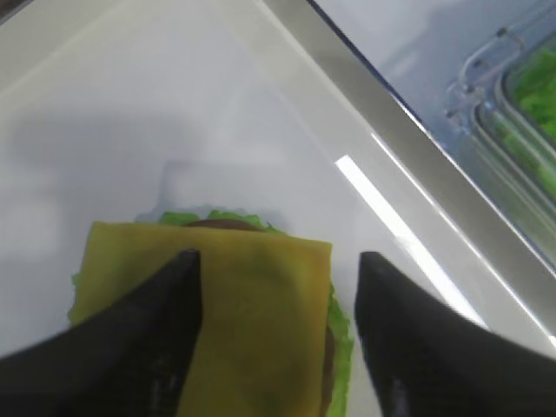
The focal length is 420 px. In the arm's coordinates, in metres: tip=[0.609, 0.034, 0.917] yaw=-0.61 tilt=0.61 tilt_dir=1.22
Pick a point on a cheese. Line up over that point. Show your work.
Cheese: at (235, 313)
Where the gripper would land: (289, 282)
Offset right in the picture ≈ -0.018 m
Offset up in the picture ≈ -0.010 m
Picture right, in the arm's axes = (cos(yaw), sin(yaw)) = (cos(-0.61), sin(-0.61)) = (0.820, -0.573)
Picture up, in the arm's axes = (-sin(yaw), cos(yaw)) = (0.573, 0.820)
Move = offset right * picture right + offset up * picture up = -0.018 * (0.820, -0.573) + (-0.010) * (0.573, 0.820) = (-0.020, 0.002) m
Goal = tip + move = (0.609, 0.034) + (-0.020, 0.002) = (0.589, 0.036) m
Length of the move = sqrt((-0.020)^2 + 0.002^2) = 0.02010 m
Lined up before moving (within 0.02 m)? 0.02010 >= 0.02, so no
